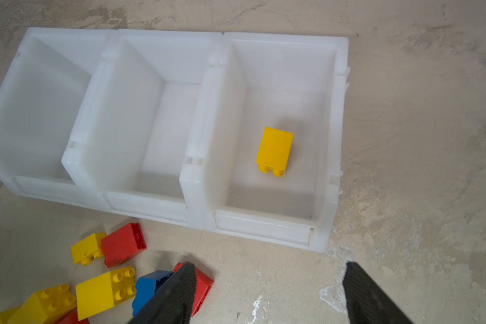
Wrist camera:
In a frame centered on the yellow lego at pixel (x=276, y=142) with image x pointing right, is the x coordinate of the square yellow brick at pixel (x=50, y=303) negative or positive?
negative
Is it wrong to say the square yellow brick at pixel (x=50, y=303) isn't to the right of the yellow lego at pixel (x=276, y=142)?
no
